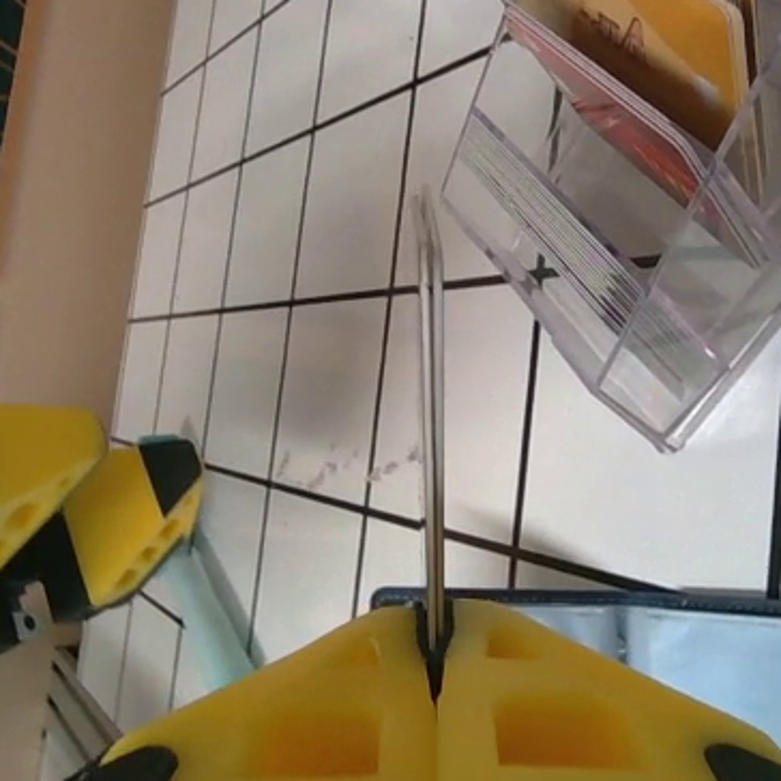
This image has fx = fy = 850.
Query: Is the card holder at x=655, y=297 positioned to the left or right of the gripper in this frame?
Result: Right
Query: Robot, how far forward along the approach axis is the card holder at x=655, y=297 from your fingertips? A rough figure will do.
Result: 12 cm
